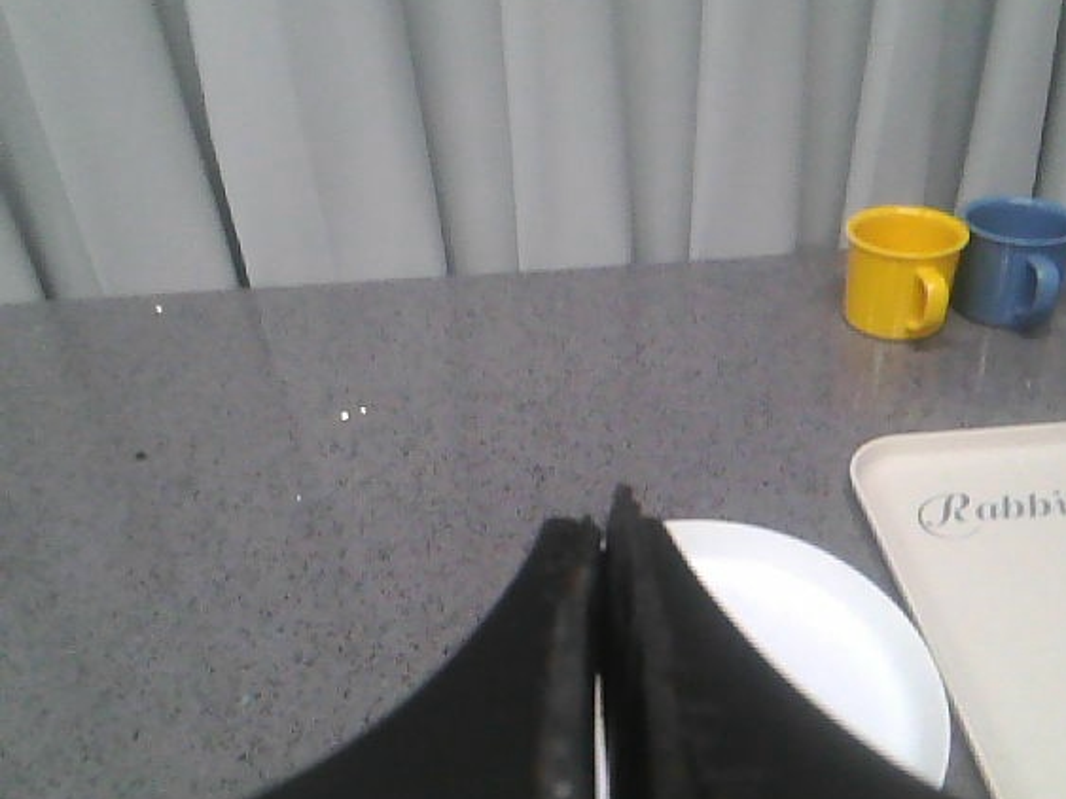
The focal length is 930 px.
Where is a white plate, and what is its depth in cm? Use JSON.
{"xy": [834, 644], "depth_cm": 40.7}
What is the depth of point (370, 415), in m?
0.57
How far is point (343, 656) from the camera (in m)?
0.42
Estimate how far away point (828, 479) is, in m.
0.50
